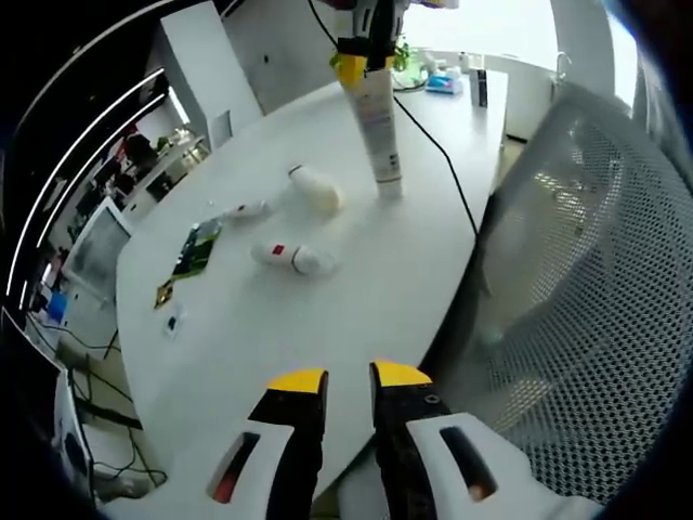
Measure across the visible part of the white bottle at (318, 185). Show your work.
True span ≈ 4.2 cm
Edges: (307, 198), (326, 178)
Apparent span = √((326 - 307)² + (198 - 178)²) = 28 px
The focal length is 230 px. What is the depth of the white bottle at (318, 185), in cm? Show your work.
Depth = focal length × true span / apparent span = 230 × 4.2 / 28 = 34.5 cm
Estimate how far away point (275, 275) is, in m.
0.299
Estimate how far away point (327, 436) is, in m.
0.167
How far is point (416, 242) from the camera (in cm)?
27.4
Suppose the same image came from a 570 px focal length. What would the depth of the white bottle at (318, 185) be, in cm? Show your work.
Depth = focal length × true span / apparent span = 570 × 4.2 / 28 = 85.5 cm
